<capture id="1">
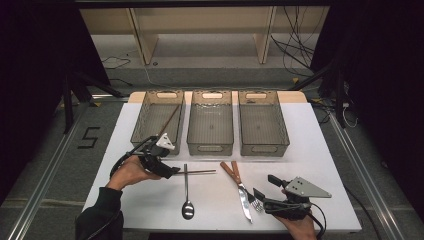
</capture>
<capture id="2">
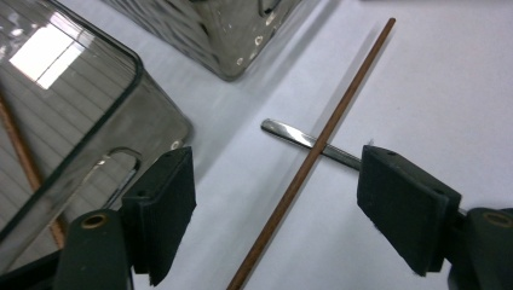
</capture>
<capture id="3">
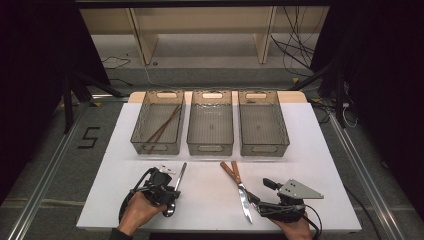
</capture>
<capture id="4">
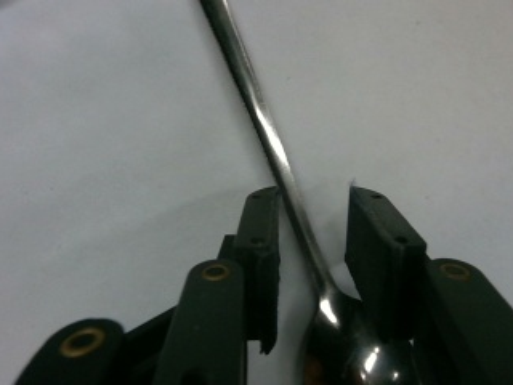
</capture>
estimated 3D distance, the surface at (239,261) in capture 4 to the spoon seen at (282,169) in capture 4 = 2.0 inches.
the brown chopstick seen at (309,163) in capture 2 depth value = 6.4 inches.
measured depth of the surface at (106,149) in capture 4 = 4.6 inches.
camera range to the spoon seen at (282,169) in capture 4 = 4.6 inches.
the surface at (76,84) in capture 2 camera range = 7.5 inches.
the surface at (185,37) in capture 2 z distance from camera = 6.2 inches.
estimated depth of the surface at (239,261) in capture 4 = 2.8 inches.
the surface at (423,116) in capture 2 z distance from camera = 6.6 inches.
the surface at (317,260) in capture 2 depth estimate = 6.0 inches.
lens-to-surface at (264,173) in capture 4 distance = 4.5 inches.
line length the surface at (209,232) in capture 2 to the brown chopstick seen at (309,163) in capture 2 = 3.0 inches.
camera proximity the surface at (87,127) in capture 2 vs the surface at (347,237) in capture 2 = The surface at (347,237) in capture 2.
